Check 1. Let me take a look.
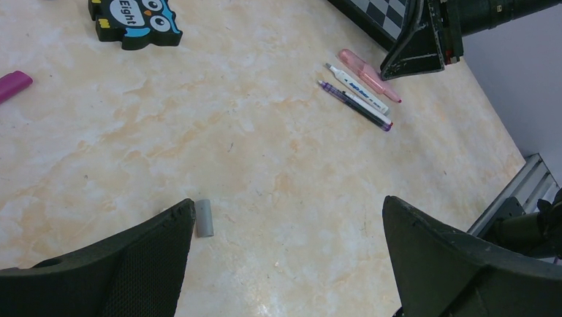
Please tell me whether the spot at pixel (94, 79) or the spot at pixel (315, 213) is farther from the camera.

The spot at pixel (315, 213).

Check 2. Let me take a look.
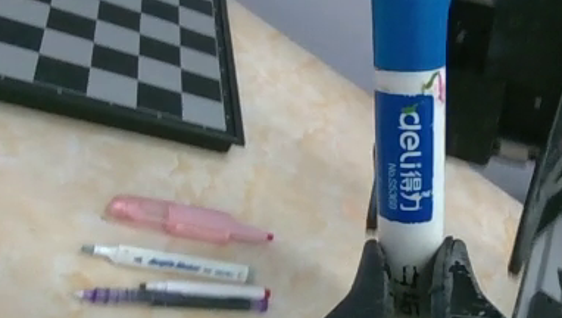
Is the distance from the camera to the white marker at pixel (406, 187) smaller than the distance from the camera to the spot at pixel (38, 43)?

Yes.

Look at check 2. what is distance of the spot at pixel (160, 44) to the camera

Roughly 23.8 in.

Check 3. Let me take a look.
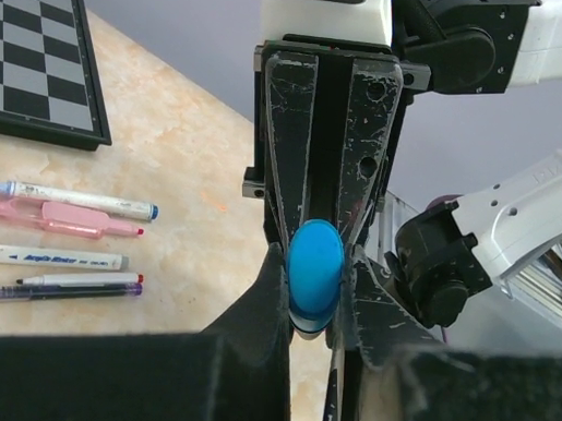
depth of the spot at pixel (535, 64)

Roughly 11.1 in.

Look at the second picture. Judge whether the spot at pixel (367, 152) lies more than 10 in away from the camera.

Yes.

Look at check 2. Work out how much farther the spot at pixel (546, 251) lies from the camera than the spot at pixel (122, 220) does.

Roughly 7.4 in.

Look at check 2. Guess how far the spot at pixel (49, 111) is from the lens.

Roughly 20.2 in.

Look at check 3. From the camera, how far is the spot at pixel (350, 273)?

Roughly 4.5 in.

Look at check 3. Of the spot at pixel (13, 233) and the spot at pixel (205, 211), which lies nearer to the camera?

The spot at pixel (13, 233).

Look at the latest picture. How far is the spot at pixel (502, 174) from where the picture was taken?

Roughly 27.9 in.

